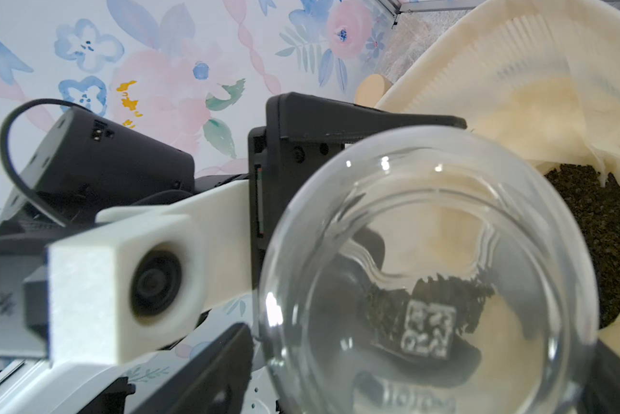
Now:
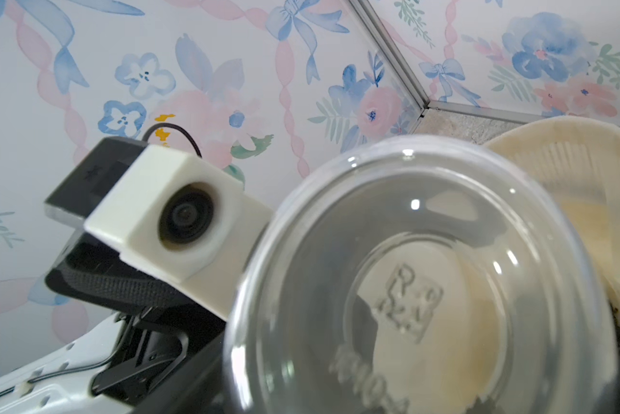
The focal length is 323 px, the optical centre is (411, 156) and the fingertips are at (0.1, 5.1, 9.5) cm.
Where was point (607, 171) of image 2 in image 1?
[566, 38]
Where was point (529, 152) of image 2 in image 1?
[487, 36]
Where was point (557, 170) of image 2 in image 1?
[519, 49]
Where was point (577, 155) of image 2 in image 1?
[536, 27]
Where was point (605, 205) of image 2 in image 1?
[570, 75]
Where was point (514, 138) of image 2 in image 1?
[467, 24]
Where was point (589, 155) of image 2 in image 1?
[546, 24]
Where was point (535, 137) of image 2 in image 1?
[488, 18]
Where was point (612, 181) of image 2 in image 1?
[572, 48]
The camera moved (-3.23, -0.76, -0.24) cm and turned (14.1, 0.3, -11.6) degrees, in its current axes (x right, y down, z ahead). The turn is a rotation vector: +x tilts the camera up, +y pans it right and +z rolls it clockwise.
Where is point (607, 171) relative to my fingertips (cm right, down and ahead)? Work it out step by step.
Same point in image 1: (566, 38)
Lens distortion: small
With the camera's turn undone = (566, 38) rotated by (-14.1, -0.3, 11.6) degrees = (569, 153)
Shift in x = 569 − 607 = -38 px
Pixels from centre = 569 − 411 = 158 px
Depth = (focal length × move right − pixels from centre × move ahead) / shift = (323 × (-3.23) − 158 × (-0.24)) / (-38) = (-1043.29 − (-37.92)) / (-38) = -1005.37 / (-38) = 26.5 cm
Right of the camera = (x − centre x) × depth / focal length = (607 − 411) × 26.5 / 323 = 16.1 cm
Down from the camera = (y − centre y) × depth / focal length = (171 − 156) × 26.5 / 323 = 1.2 cm
Offset = (right, down, depth) − fingertips = (16.1, 1.2, 26.5) − (0.1, 5.1, 9.5) = (16.0, -3.9, 17.0) cm
Would closing now pinch that exact spot? no
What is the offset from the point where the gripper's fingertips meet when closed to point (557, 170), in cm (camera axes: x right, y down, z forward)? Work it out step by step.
Same point in image 1: (519, 49)
Lens distortion: small
With the camera's turn undone = (519, 49) rotated by (-14.1, -0.3, 11.6) degrees = (523, 154)
Shift in x = 523 − 557 = -34 px
Pixels from centre = 523 − 411 = 112 px
Depth = (focal length × move right − pixels from centre × move ahead) / shift = (323 × (-3.23) − 112 × (-0.24)) / (-34) = (-1043.29 − (-26.88)) / (-34) = -1016.41 / (-34) = 29.9 cm
Right of the camera = (x − centre x) × depth / focal length = (557 − 411) × 29.9 / 323 = 13.5 cm
Down from the camera = (y − centre y) × depth / focal length = (170 − 156) × 29.9 / 323 = 1.3 cm
Offset = (right, down, depth) − fingertips = (13.5, 1.3, 29.9) − (0.1, 5.1, 9.5) = (13.4, -3.8, 20.4) cm
Would closing now pinch that exact spot? no
